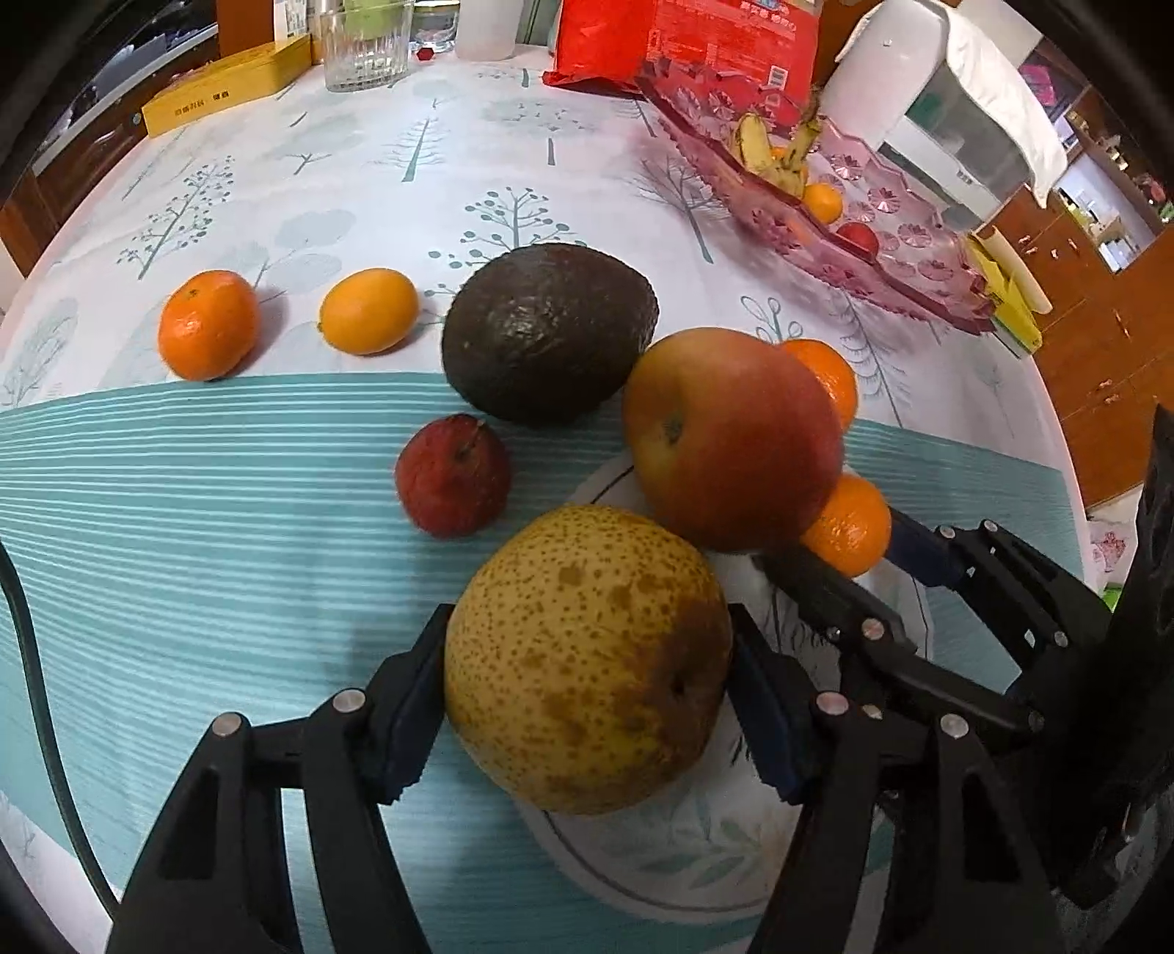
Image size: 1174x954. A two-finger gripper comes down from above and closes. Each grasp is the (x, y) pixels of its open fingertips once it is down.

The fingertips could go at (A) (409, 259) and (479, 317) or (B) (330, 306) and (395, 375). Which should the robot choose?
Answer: B

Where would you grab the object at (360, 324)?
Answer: [[282, 320], [481, 335]]

